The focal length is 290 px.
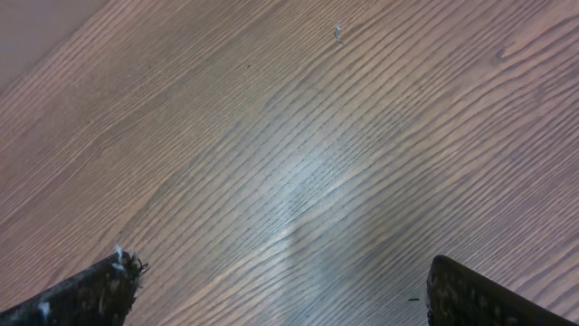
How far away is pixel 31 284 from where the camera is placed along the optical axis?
0.34 metres

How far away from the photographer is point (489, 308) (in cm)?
6.8

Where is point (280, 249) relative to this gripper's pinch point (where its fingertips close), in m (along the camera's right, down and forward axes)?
(-0.006, 0.053, 0.199)

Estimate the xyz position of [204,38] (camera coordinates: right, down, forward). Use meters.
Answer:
(-0.099, -0.149, 0.352)

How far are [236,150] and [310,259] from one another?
0.450 feet

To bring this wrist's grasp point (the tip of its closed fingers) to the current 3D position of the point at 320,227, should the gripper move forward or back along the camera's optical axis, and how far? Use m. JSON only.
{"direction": "forward", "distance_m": 0.196}

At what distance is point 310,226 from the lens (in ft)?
0.96

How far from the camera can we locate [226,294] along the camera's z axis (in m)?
0.30

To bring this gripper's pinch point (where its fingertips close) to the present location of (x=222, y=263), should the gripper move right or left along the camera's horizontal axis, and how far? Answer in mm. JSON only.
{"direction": "left", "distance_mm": 67}

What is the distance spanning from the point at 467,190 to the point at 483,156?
1.44 inches

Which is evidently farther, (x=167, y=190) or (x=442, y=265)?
(x=167, y=190)

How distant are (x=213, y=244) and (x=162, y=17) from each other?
0.945 ft

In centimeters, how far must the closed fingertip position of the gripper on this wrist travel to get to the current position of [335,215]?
20.2

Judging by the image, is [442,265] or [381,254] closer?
[442,265]

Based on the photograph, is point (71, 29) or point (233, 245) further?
point (71, 29)

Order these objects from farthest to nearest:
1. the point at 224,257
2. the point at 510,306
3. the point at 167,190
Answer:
the point at 167,190 → the point at 224,257 → the point at 510,306

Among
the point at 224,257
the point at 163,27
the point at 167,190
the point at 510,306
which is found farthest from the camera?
the point at 163,27

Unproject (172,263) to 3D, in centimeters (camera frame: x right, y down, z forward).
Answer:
(-12.2, 10.8, 31.1)

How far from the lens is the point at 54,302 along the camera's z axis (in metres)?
0.06

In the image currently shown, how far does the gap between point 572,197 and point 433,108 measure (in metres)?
0.14

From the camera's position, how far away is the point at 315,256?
0.29 metres

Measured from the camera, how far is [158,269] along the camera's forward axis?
0.31m

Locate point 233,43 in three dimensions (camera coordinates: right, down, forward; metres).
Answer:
(-0.062, -0.139, 0.344)

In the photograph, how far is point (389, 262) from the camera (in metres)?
0.27

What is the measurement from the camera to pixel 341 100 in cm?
30.9

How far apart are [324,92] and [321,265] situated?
17.7 cm

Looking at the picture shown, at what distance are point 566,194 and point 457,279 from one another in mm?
270
